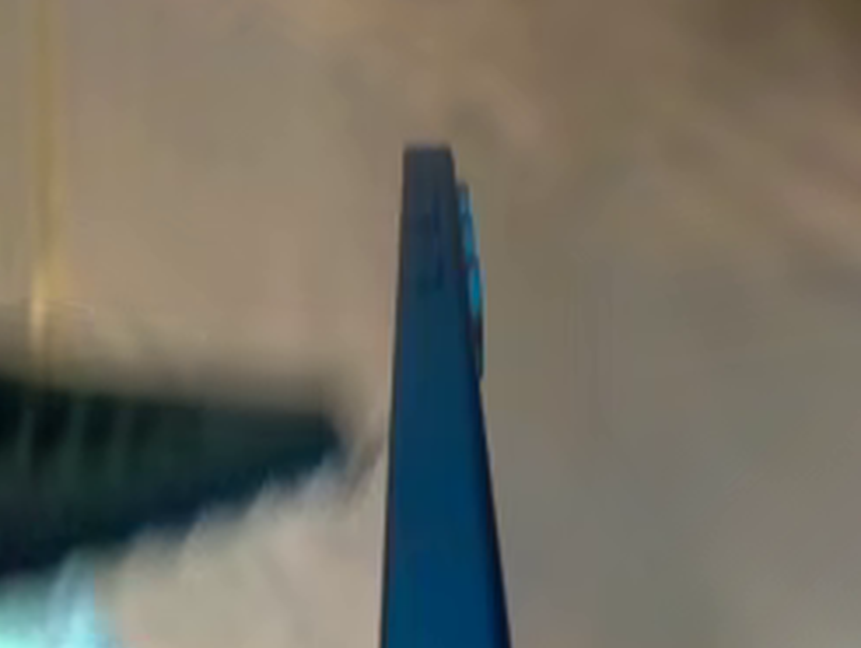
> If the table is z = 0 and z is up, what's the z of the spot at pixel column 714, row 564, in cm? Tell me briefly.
Its height is 0.0cm.
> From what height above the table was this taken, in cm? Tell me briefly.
The camera is at 20.1cm.
